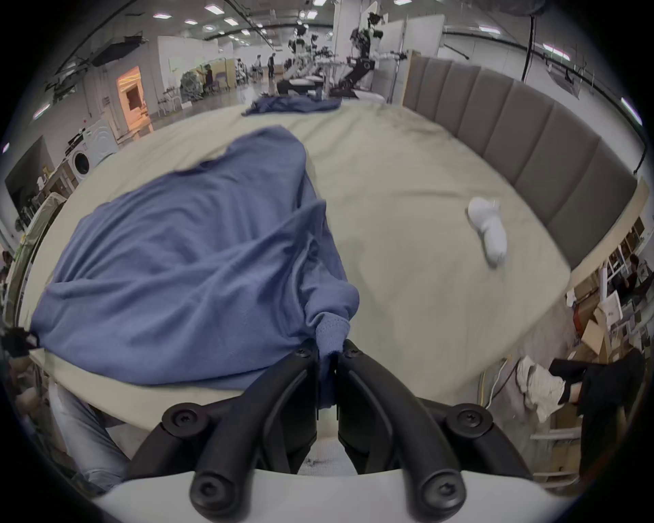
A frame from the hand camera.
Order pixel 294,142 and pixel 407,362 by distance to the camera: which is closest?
pixel 407,362

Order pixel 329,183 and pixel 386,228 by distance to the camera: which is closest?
pixel 386,228

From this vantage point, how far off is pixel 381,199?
~25.7 cm

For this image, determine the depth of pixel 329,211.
~23.6 cm

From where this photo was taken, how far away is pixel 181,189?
~23.4 cm

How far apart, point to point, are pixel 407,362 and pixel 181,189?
~36.7 cm

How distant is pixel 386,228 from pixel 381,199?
~5.7 cm

